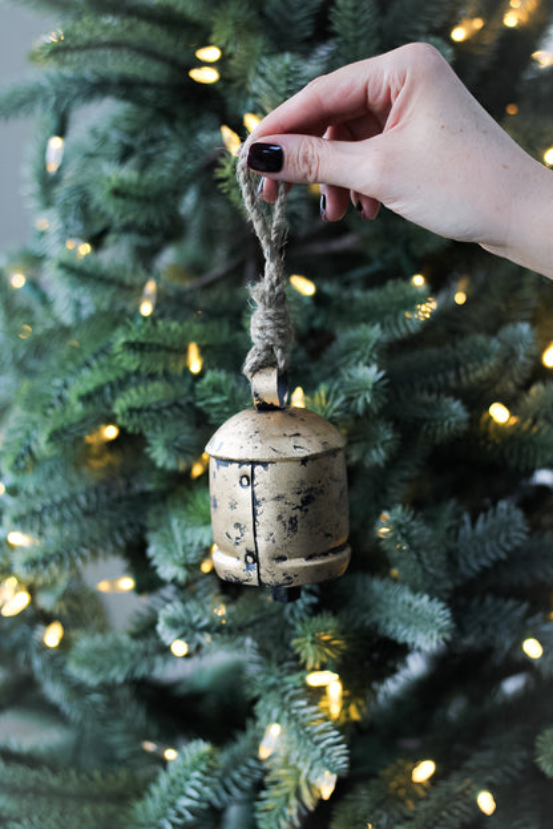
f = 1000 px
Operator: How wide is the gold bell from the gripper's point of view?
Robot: 6.3 cm wide.
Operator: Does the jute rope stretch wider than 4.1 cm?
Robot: no
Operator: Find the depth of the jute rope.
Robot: Looks like 47.9 cm.
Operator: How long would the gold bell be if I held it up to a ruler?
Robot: Probably 10.9 cm.
